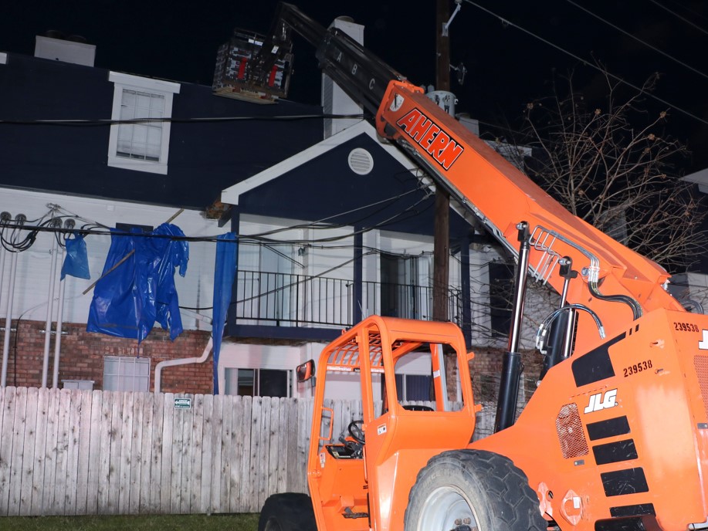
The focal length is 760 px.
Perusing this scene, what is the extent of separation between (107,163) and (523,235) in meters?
13.4

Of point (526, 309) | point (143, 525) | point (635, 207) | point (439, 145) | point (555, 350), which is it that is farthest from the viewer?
point (526, 309)

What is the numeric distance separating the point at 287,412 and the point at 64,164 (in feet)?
26.8

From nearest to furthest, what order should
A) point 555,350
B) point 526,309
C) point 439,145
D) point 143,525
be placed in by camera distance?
1. point 555,350
2. point 439,145
3. point 143,525
4. point 526,309

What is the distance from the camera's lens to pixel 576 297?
5431 mm

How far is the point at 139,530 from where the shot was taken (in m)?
10.2

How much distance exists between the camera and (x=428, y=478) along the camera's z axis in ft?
16.2

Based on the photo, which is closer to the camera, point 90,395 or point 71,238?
point 90,395

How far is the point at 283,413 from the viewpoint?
12757 millimetres

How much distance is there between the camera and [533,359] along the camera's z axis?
1553cm

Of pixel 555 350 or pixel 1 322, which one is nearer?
pixel 555 350

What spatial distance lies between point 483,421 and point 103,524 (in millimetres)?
6820

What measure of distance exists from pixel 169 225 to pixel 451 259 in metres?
6.96

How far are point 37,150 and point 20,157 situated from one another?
41 centimetres

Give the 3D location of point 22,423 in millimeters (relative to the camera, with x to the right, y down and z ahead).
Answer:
(-4951, 2354, 11292)

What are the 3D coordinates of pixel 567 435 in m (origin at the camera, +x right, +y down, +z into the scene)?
(1.29, 1.03, 4.56)

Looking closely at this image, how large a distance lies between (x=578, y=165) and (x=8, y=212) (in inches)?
451

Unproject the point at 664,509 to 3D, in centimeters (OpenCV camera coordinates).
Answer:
(161, 126, 393)

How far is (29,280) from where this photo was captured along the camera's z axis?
15860 millimetres

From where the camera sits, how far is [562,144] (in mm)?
13160

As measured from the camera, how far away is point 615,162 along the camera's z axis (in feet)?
41.8

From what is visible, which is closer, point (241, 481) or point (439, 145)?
point (439, 145)

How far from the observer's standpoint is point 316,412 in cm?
696
